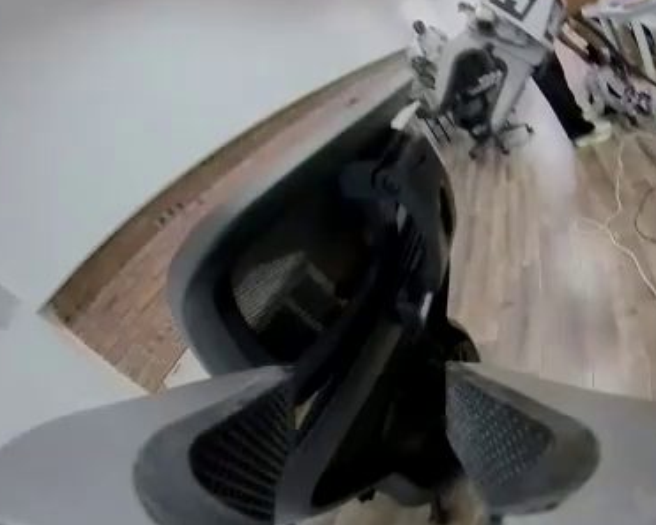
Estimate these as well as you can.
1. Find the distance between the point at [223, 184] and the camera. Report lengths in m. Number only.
1.75
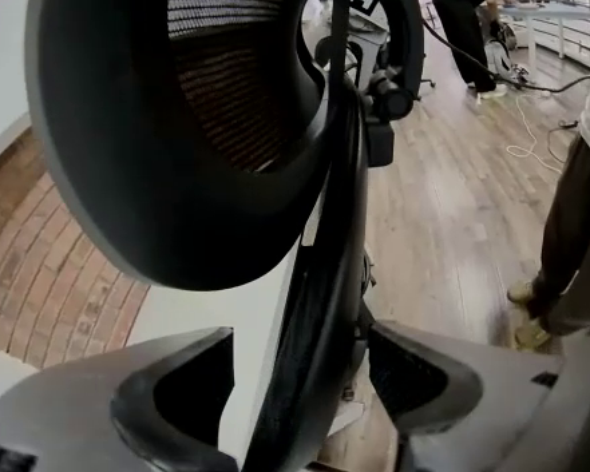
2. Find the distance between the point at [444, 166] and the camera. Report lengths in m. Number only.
1.23
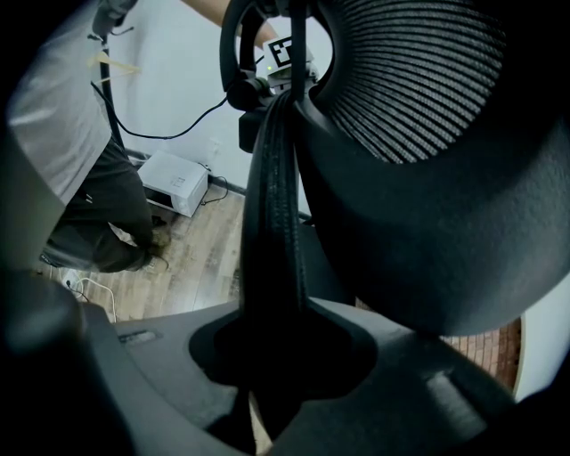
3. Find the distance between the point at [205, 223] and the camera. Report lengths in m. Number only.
0.97
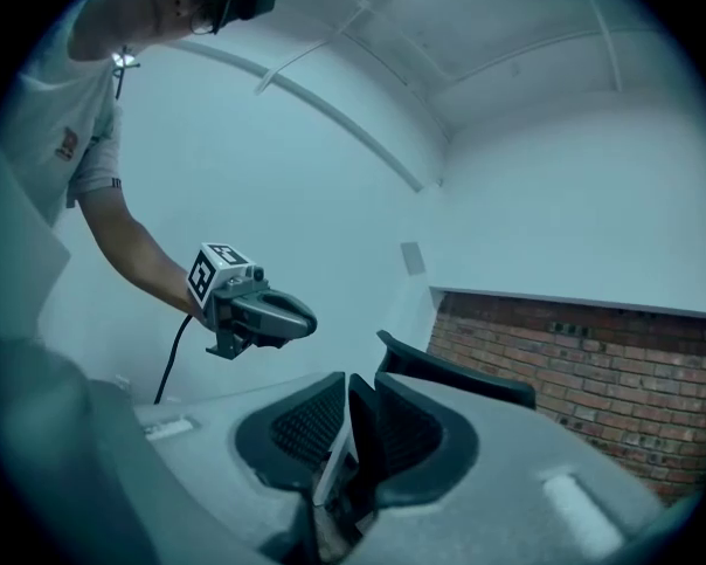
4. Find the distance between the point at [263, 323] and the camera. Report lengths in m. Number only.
0.20
